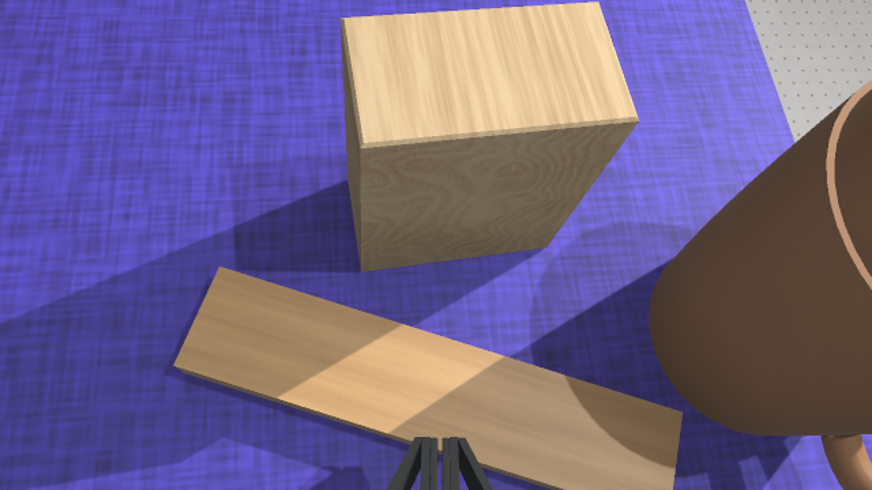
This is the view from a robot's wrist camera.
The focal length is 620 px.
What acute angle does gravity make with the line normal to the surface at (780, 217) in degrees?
89°
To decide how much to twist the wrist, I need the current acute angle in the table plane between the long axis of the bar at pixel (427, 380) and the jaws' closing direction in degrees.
16°
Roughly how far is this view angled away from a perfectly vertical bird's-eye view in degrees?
23°
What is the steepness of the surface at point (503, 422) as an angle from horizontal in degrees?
0°
